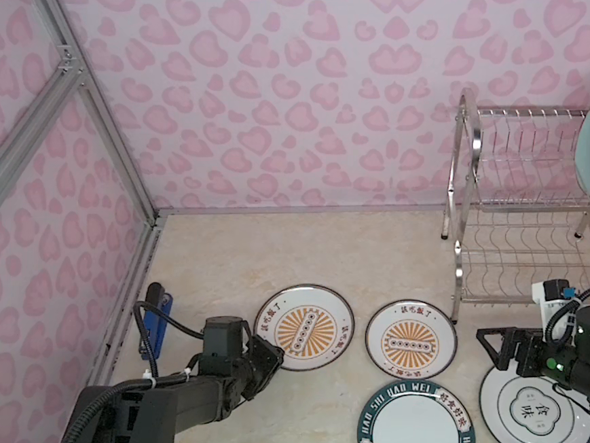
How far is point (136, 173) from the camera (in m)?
1.175
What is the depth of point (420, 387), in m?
0.922
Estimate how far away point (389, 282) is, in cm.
109.2
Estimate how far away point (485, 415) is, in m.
0.884
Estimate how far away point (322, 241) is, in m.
1.184
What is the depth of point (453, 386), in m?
0.943
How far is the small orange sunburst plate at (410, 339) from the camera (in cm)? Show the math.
Real size ≈ 17.8 cm
Opposite edges: (410, 296), (410, 382)
Size in pixels = 382 - 296 = 86 px
Focal length ≈ 510 px
Distance from the camera = focal length * real size / size in pixels = 510 * 17.8 / 86 = 105.6 cm
